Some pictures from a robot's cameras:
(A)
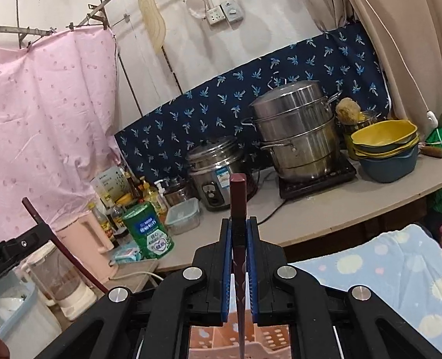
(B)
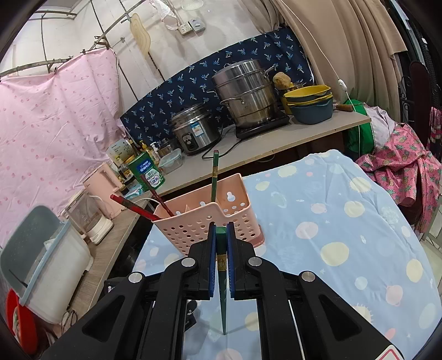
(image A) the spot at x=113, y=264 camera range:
770 mm
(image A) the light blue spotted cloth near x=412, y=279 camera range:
325 mm
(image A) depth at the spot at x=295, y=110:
695 mm
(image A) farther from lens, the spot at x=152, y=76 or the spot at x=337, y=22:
The spot at x=152, y=76
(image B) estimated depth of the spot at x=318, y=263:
241 mm
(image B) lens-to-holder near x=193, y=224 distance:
298 mm
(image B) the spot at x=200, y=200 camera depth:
348 mm
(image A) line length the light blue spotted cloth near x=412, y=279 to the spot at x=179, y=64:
1324 mm
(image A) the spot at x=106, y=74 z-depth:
1168 mm
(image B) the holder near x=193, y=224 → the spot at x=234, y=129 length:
914 mm
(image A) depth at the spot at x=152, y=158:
1316 mm
